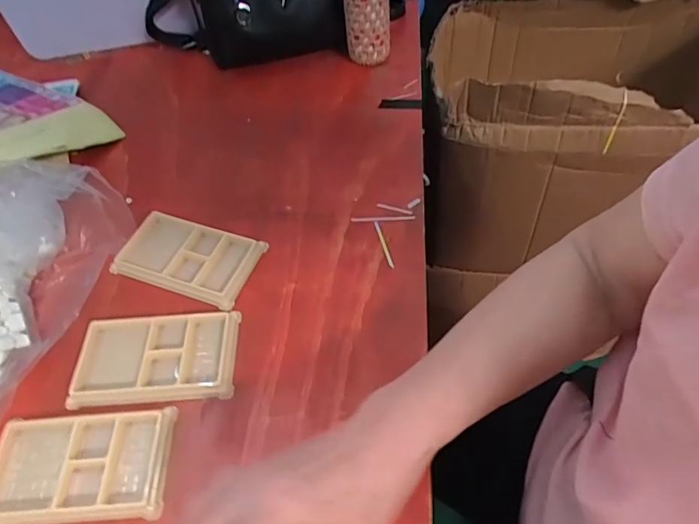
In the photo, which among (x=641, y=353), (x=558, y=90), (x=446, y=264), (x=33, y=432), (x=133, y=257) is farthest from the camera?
(x=446, y=264)

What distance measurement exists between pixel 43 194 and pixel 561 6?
0.85m

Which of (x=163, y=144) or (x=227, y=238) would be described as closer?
(x=227, y=238)

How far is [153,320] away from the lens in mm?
438

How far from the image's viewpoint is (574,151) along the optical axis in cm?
64.8

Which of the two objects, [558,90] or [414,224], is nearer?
[414,224]

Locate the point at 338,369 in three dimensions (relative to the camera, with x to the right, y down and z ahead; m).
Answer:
(-0.009, 0.090, 0.408)

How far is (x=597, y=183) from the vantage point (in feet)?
2.27

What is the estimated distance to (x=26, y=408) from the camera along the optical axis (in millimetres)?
411

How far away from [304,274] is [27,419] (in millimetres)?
264

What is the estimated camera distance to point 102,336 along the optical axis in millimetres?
443

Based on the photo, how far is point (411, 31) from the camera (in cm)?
71.3

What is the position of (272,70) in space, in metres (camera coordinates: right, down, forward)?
(-0.104, -0.260, 0.659)

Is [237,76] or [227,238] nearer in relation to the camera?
[227,238]

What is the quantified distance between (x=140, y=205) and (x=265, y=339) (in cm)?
23.8

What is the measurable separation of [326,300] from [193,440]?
15.9 centimetres

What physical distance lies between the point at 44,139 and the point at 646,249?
24.15 inches

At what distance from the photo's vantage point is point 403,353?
405 millimetres

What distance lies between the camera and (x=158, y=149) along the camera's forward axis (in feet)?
1.94

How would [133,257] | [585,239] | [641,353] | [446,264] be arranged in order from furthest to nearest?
1. [446,264]
2. [133,257]
3. [585,239]
4. [641,353]

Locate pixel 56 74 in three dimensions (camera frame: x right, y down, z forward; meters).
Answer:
(-0.420, -0.269, 0.699)

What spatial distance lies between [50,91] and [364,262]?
516 mm

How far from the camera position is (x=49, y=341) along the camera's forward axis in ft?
1.42
